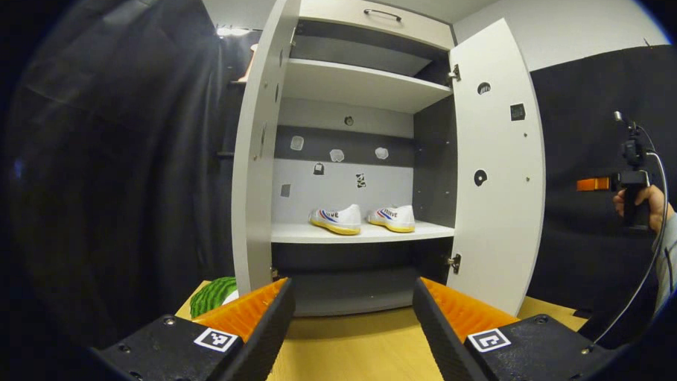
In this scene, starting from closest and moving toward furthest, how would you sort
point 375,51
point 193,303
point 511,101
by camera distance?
point 511,101, point 193,303, point 375,51

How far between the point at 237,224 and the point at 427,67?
0.78 metres

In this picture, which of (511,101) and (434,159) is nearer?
(511,101)

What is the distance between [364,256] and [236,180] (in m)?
0.62

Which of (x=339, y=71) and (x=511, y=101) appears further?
(x=339, y=71)

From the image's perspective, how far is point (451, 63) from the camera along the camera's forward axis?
20.77 inches

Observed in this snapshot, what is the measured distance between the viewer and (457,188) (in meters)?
0.54

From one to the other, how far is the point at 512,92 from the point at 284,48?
0.45 m

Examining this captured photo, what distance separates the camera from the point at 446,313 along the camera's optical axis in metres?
0.10

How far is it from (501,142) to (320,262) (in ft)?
2.05

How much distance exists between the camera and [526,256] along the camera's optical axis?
12.38 inches

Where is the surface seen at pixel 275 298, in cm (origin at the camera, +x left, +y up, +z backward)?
(3.7, -7.2, -12.4)

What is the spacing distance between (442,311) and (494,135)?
0.46 m

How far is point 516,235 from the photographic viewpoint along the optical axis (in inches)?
13.64

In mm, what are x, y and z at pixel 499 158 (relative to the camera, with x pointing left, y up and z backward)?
(-325, 70, -399)

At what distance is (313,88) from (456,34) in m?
0.50

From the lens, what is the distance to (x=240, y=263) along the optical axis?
20.7cm

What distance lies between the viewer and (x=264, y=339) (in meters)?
0.09

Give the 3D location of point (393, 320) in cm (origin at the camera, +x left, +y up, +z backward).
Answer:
(-13.9, -39.7, -53.5)

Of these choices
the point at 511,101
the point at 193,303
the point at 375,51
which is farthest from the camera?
the point at 375,51

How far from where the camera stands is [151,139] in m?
0.58

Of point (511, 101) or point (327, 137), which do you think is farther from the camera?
point (327, 137)

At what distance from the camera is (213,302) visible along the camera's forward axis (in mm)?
463
